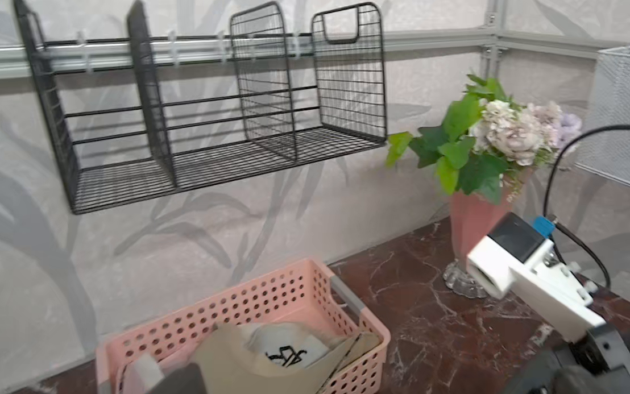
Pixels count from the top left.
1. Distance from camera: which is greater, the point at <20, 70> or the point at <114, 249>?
The point at <114, 249> is the farther one.
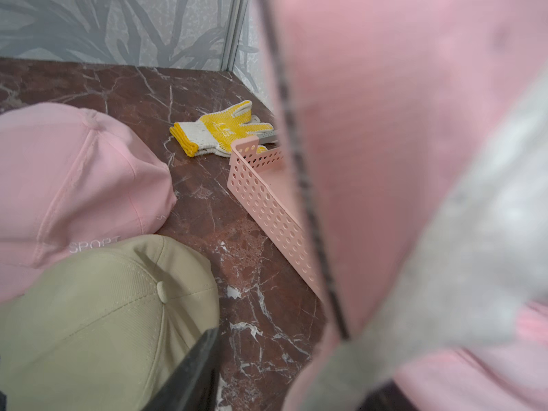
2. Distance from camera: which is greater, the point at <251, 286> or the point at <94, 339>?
The point at <251, 286> is the farther one.
